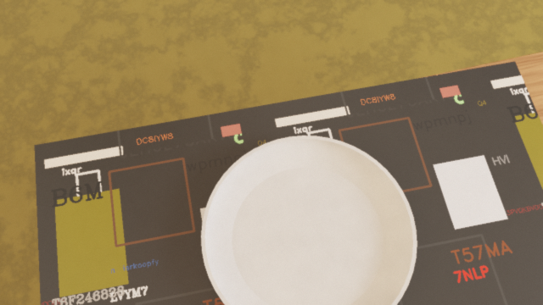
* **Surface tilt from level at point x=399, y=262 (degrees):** 30 degrees
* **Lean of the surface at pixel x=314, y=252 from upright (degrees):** 90 degrees
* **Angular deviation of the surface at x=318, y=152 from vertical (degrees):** 59 degrees
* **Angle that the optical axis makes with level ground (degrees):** 67 degrees
